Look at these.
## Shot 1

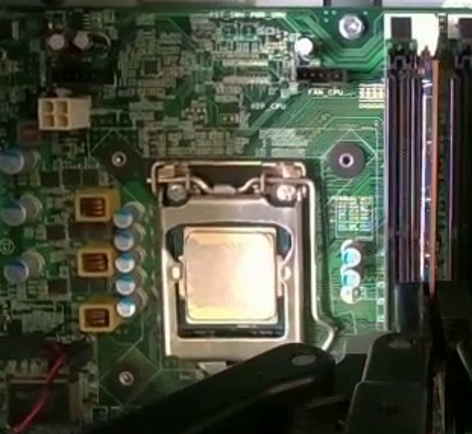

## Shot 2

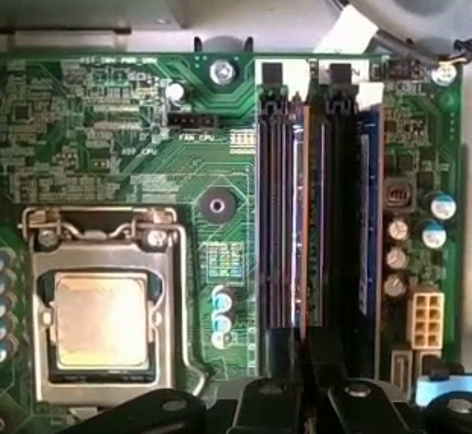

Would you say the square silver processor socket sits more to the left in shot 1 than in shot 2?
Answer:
No.
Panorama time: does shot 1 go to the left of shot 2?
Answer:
Yes.
